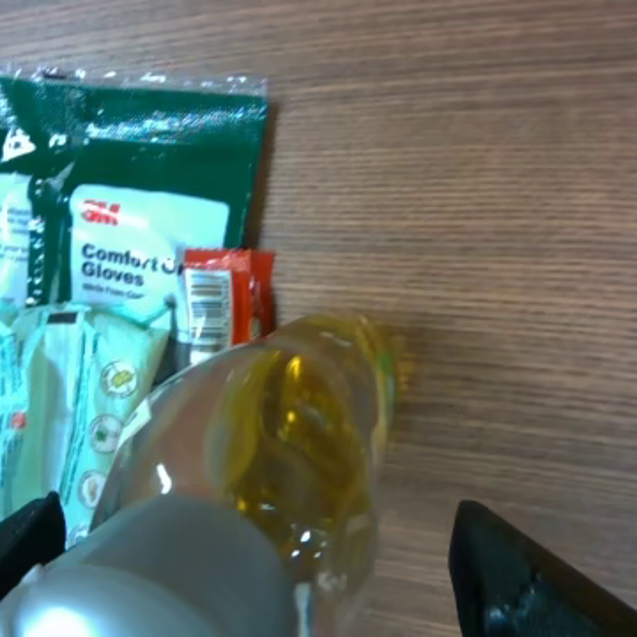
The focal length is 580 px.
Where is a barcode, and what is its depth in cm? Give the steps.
Location: (209, 283)
Edge pixels: (188, 316), (231, 314)
Apparent size = sqrt((231 - 188)^2 + (316 - 314)^2) = 43 px
Real size: about 1.5 cm
Distance = focal length * real size / apparent size = 580 * 1.5 / 43 = 20.2 cm
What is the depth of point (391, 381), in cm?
20.0
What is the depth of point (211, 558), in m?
0.06
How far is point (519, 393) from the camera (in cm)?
19.2
